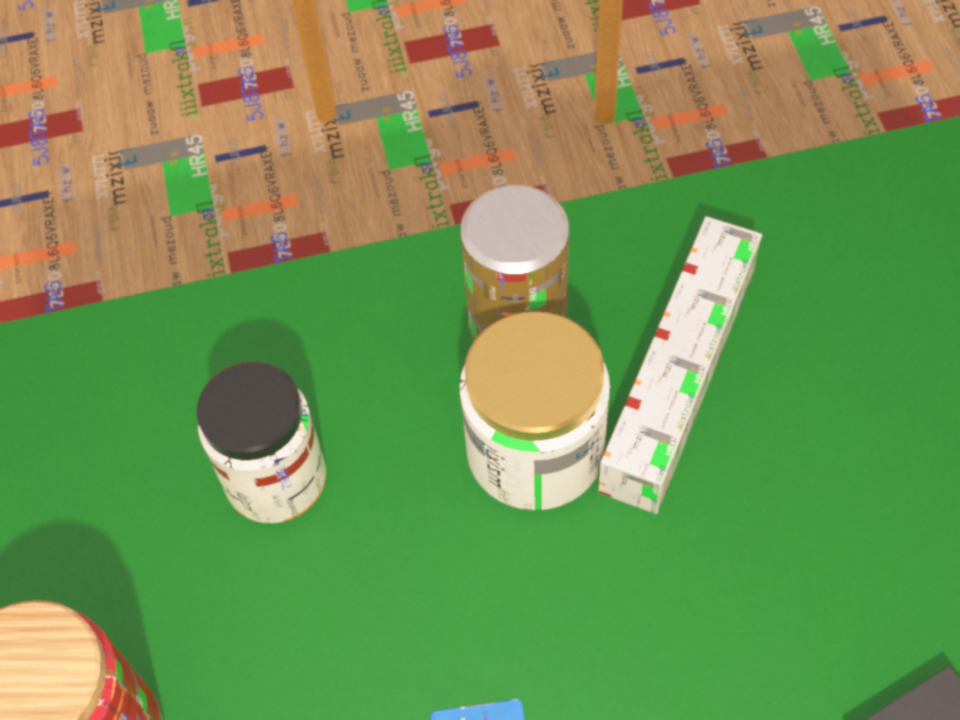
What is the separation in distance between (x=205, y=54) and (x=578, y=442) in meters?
1.333

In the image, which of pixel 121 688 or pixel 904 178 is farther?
pixel 904 178

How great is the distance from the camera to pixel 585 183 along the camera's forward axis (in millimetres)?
1834

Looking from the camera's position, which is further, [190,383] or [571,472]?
[190,383]

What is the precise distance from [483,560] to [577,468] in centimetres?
8.6

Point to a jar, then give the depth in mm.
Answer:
(535, 409), 801 mm

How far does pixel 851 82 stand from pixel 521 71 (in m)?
0.451

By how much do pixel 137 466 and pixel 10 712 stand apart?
9.44 inches

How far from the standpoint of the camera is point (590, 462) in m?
0.855

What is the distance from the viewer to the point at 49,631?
719 mm

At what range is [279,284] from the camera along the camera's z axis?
0.981 metres

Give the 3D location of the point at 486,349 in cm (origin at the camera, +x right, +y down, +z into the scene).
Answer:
(0.4, -0.6, 82.2)

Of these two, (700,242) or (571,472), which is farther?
(700,242)

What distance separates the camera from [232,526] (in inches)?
34.99

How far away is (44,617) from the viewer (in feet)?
2.373

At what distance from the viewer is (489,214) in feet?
2.800

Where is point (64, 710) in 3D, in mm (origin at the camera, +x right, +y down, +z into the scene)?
(-208, 175, 698)

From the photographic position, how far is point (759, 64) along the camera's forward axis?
192.5cm
